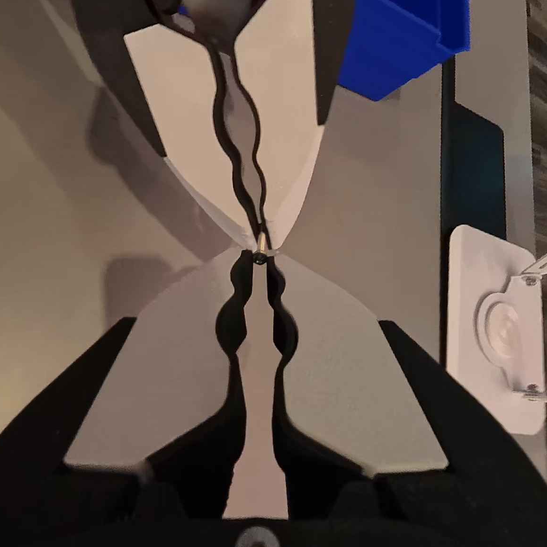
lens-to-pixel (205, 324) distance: 3.6 inches.
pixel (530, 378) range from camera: 18.1 inches.
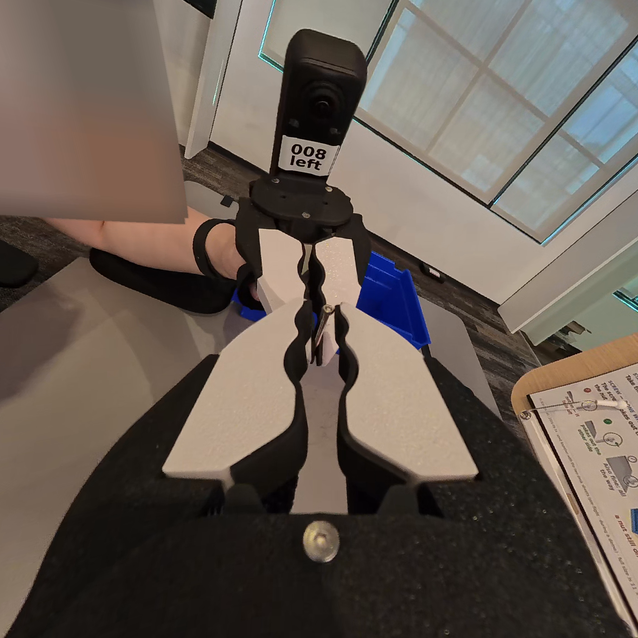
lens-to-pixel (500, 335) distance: 116.8 inches.
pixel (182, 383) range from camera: 3.3 inches.
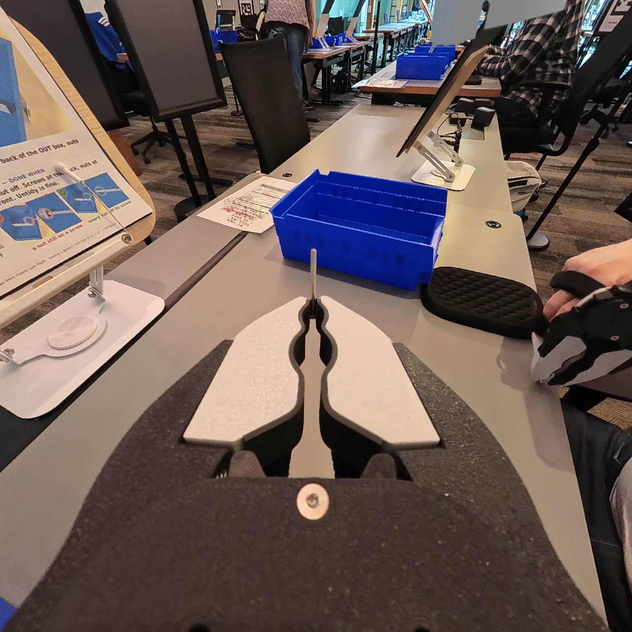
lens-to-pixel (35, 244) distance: 10.9 inches.
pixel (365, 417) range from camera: 2.7 inches.
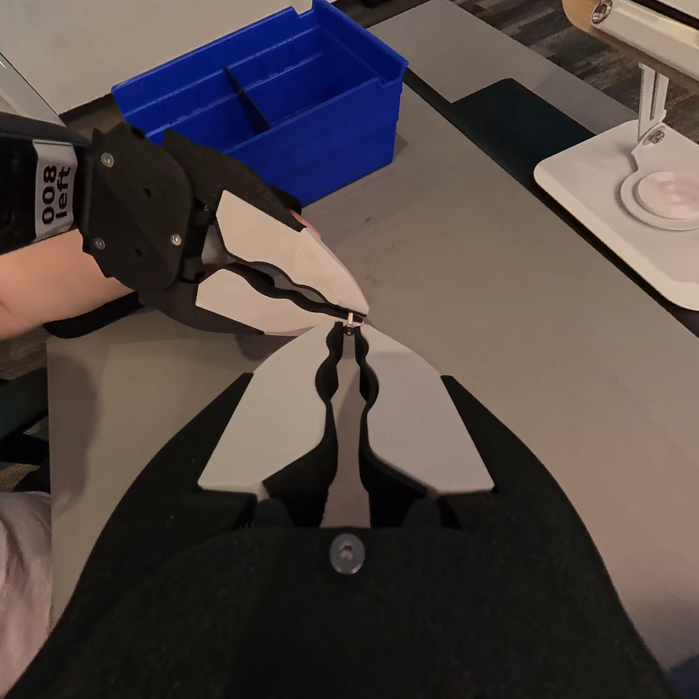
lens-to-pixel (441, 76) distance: 17.2 inches.
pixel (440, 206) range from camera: 13.5 inches.
